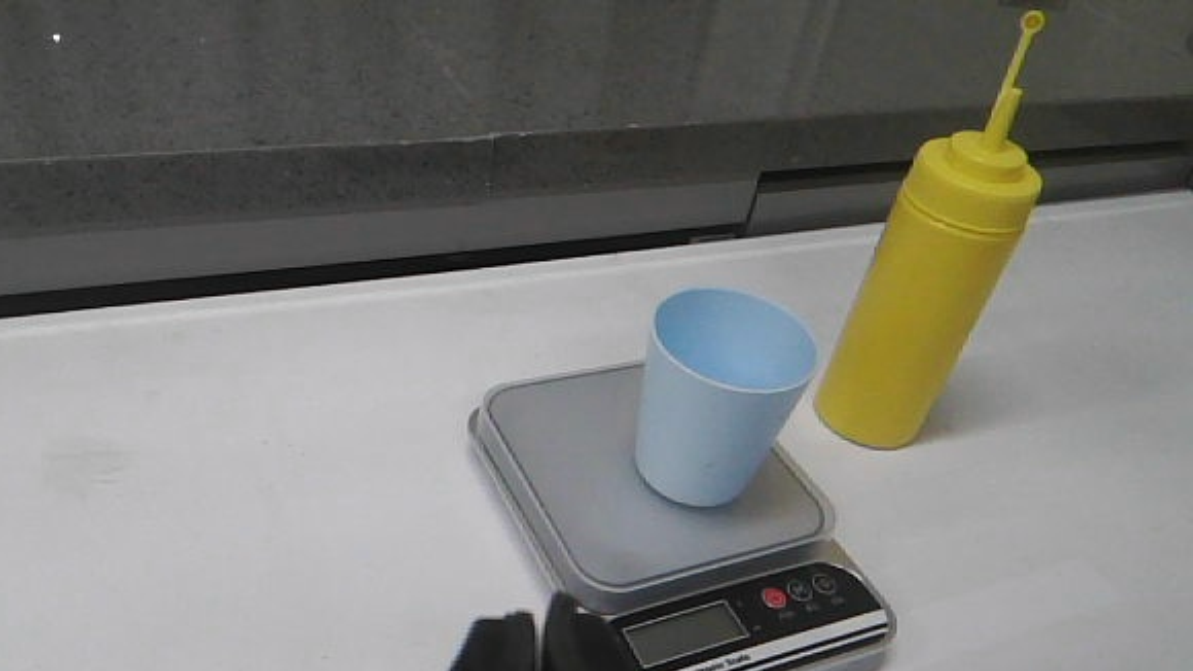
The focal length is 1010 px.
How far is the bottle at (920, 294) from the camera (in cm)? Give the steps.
Physical size: about 20.1 cm
Edge pixels: (853, 439), (1018, 89)
Apparent size = sqrt((1018 - 853)^2 + (439 - 89)^2) = 387 px
Distance = focal length * physical size / apparent size = 1010 * 20.1 / 387 = 52.5 cm
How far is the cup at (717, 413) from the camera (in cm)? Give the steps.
Physical size: about 10.0 cm
Edge pixels: (696, 505), (746, 294)
Apparent size = sqrt((746 - 696)^2 + (505 - 294)^2) = 217 px
Distance = focal length * physical size / apparent size = 1010 * 10.0 / 217 = 46.5 cm
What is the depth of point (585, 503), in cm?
47.5
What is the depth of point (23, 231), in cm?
54.3
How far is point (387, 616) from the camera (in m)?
0.455
